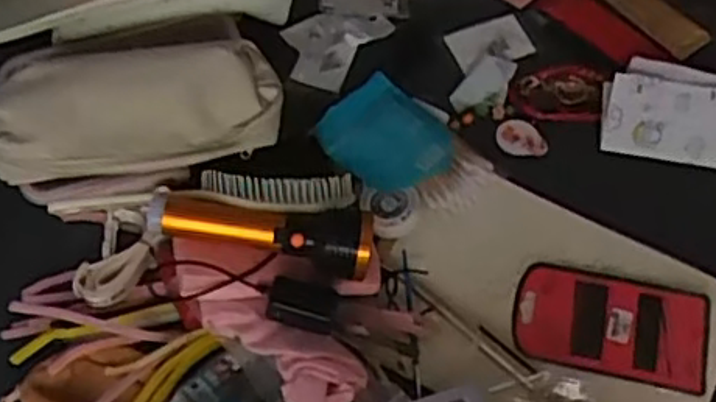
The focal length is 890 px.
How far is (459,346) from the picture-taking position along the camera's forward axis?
68.6cm

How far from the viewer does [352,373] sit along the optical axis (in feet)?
2.019

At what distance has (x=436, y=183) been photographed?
2.369ft

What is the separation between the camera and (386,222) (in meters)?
0.713

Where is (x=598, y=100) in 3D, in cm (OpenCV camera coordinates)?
(21.4, -9.0, 80.9)

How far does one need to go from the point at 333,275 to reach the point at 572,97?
11.83 inches

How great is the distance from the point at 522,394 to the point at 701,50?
1.263 feet

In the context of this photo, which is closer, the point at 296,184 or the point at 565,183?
the point at 296,184

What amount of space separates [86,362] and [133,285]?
2.79 inches

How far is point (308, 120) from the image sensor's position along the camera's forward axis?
0.733 meters

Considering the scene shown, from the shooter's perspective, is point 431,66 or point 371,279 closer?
point 371,279

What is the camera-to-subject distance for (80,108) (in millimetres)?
658

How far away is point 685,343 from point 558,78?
10.12 inches

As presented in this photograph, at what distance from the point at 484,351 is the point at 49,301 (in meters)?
0.343

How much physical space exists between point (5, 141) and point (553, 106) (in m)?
0.465

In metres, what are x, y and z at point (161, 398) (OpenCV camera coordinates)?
(-0.143, 0.143, 0.643)

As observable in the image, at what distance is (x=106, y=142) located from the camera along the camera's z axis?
660mm

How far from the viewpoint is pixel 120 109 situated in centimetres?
66.6

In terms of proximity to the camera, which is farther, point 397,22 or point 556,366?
point 397,22

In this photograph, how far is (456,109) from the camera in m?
0.800

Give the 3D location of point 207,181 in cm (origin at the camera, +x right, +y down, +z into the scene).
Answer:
(-11.3, -1.5, 66.5)
